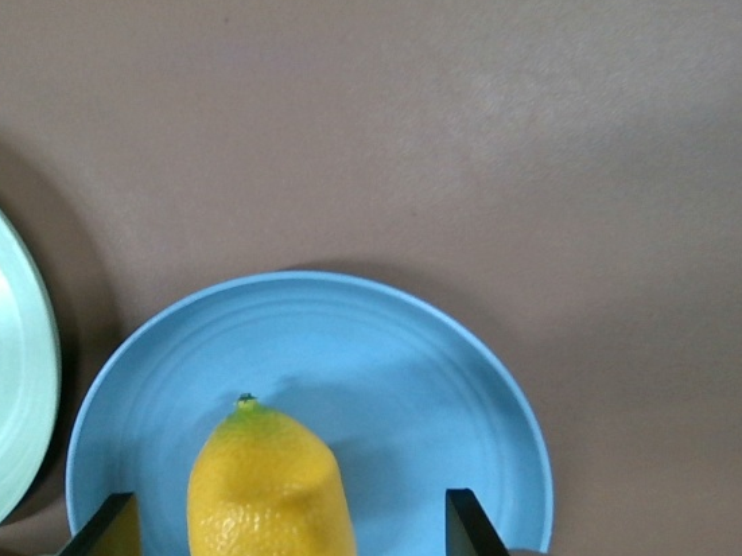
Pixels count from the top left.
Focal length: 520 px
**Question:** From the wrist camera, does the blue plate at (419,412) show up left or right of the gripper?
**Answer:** Right.

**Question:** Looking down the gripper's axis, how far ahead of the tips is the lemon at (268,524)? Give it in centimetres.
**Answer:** About 0.9cm.

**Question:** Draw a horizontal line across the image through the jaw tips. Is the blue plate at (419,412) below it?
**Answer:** No.

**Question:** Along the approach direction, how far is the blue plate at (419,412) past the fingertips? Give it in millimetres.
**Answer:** About 54mm.

